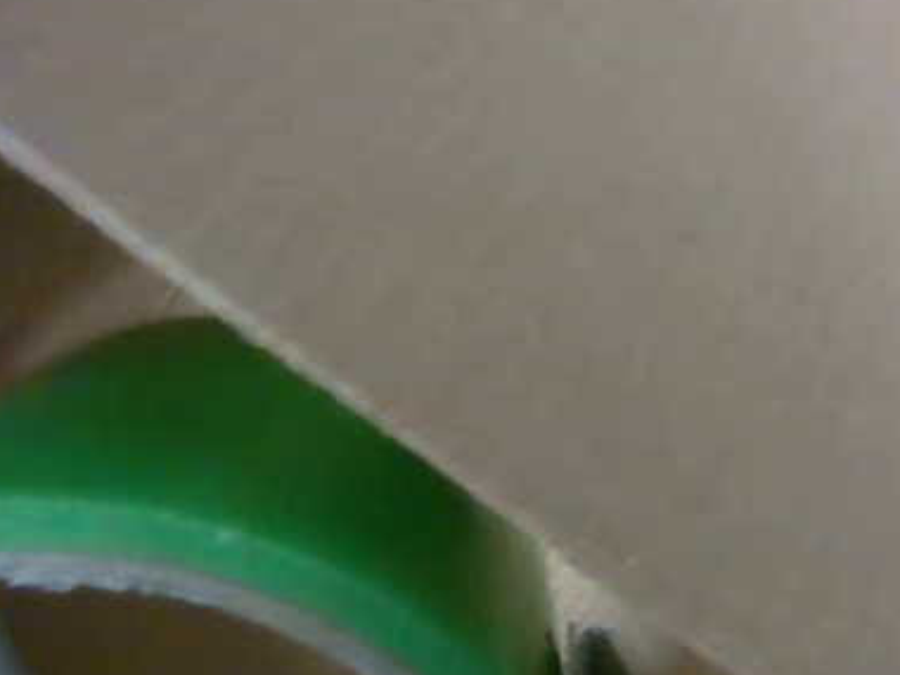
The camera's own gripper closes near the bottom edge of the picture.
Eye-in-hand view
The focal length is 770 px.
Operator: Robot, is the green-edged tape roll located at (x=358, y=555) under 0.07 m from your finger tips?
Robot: Yes.
